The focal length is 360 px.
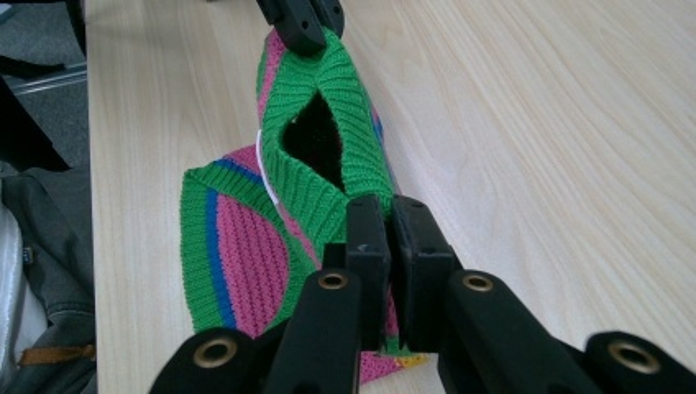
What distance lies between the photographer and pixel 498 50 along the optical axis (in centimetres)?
29.3

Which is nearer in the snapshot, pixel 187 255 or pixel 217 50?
pixel 187 255

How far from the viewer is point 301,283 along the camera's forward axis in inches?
8.17

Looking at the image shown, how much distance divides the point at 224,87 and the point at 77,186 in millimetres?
183

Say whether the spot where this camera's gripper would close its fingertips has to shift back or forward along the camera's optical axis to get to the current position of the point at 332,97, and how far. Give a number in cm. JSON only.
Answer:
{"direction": "forward", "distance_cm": 1.8}

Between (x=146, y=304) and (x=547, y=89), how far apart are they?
0.316 meters

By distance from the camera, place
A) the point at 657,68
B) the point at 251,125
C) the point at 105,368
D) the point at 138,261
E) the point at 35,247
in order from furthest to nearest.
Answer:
the point at 35,247, the point at 657,68, the point at 251,125, the point at 138,261, the point at 105,368

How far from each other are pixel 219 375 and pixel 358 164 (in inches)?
2.92

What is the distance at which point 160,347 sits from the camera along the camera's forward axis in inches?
7.78

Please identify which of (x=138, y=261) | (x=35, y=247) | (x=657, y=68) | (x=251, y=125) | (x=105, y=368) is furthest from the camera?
(x=35, y=247)

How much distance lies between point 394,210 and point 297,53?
96 millimetres

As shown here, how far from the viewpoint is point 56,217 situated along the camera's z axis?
12.90 inches

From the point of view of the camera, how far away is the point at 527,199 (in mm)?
234

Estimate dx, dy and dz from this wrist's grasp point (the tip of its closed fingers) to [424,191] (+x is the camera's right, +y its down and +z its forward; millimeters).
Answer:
(42, -10, 126)

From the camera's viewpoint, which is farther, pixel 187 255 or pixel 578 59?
pixel 578 59

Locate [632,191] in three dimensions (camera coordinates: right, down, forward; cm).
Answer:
(19.0, -0.4, 23.5)

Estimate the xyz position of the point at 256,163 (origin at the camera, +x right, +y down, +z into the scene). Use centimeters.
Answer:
(-6.1, -2.2, 24.0)

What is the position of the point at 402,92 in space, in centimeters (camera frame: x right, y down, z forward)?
(4.3, -8.0, 27.5)

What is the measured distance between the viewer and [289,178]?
0.127 metres

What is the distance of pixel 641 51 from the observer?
0.291 meters

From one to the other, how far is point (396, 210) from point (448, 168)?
16.3 cm

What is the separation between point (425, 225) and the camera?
0.084 meters

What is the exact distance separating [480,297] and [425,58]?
0.265 meters

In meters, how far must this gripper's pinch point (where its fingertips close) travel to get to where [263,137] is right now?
0.062

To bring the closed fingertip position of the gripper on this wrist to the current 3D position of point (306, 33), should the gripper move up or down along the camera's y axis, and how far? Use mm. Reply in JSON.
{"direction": "up", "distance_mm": 73}

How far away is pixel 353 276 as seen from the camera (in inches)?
2.72

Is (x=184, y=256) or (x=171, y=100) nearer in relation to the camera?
(x=184, y=256)
